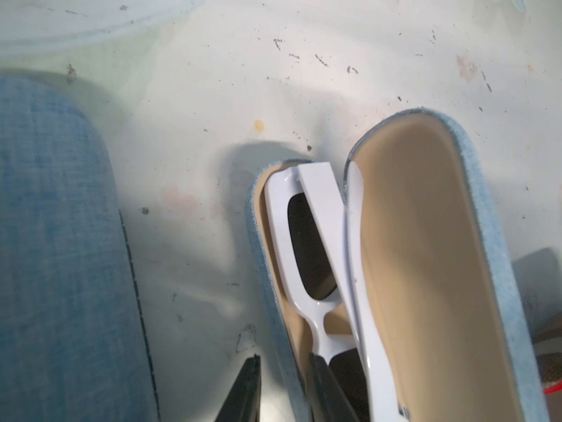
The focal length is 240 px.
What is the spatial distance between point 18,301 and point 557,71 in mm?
527

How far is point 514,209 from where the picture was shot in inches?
8.68

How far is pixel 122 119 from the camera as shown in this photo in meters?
0.109

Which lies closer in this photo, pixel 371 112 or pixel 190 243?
pixel 190 243

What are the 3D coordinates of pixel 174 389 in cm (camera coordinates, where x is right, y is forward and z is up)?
(-4.6, 9.8, -7.1)

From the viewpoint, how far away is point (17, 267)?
0.208 ft

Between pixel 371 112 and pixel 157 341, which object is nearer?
pixel 157 341

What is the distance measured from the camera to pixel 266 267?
101 mm

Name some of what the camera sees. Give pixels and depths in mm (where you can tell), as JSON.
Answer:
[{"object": "tabletop", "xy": [356, 55], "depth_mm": 172}, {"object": "glasses case", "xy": [428, 237]}]

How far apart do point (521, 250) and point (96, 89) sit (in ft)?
1.096

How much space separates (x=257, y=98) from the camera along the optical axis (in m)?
0.136

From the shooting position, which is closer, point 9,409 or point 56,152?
point 9,409

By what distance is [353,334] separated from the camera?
0.096 metres

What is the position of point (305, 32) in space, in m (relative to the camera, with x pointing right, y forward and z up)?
(0.016, 0.158, 0.107)

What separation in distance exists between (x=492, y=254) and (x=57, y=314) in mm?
123

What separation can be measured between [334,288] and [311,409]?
43mm

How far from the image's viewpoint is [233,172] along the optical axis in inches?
4.88

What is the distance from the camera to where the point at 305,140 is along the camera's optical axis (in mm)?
144
